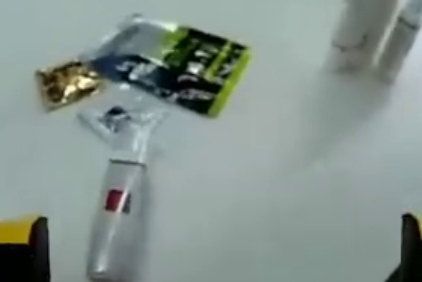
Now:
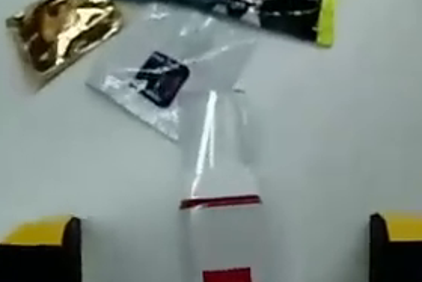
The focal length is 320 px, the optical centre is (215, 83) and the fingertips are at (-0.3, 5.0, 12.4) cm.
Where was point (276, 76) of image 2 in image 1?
[177, 132]
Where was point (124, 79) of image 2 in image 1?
[97, 116]
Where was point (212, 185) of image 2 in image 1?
[124, 158]
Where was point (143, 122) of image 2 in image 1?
[101, 137]
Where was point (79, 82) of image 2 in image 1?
[73, 113]
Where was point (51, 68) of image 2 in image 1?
[58, 103]
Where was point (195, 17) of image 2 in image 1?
[143, 93]
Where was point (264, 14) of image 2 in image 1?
[181, 98]
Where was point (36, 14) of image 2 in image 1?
[54, 73]
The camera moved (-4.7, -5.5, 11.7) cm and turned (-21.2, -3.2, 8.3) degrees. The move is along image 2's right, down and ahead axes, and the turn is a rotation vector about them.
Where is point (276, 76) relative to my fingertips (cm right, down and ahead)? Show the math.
Match in image 1: (177, 132)
Lens distortion: small
With the camera's turn undone = (177, 132) rotated by (21.2, 3.2, -8.3) degrees = (194, 16)
Shift in x = 194 - 276 = -82 px
Pixels from centre = 194 - 215 = -21 px
Depth = (focal length * move right - pixels from centre * move ahead) / shift = (320 * (-4.7) - (-21) * 11.7) / (-82) = (-1504 - (-245.7)) / (-82) = -1258.3 / (-82) = 15.3 cm
Right of the camera = (x - centre x) * depth / focal length = (276 - 215) * 15.3 / 320 = 2.9 cm
Down from the camera = (y - centre y) * depth / focal length = (76 - 83) * 15.3 / 320 = -0.3 cm
From the fingertips = (right, down, depth) - fingertips = (2.9, -0.3, 15.3) - (-0.3, 5.0, 12.4) = (3.2, -5.3, 2.9) cm
Between the fingers? no
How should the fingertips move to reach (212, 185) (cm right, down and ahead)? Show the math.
Match in image 1: (124, 158)
Lens distortion: small
With the camera's turn undone = (124, 158) rotated by (21.2, 3.2, -8.3) degrees = (148, 49)
Shift in y = 49 - 185 = -136 px
Pixels from centre = 49 - 83 = -34 px
Depth = (focal length * move down - pixels from centre * move ahead) / shift = (320 * (-5.5) - (-34) * 11.7) / (-136) = (-1760 - (-397.8)) / (-136) = -1362.2 / (-136) = 10.0 cm
Right of the camera = (x - centre x) * depth / focal length = (212 - 215) * 10.0 / 320 = -0.1 cm
Down from the camera = (y - centre y) * depth / focal length = (185 - 83) * 10.0 / 320 = 3.2 cm
From the fingertips = (right, down, depth) - fingertips = (-0.1, 3.2, 10.0) - (-0.3, 5.0, 12.4) = (0.2, -1.8, -2.4) cm
Between the fingers? maybe
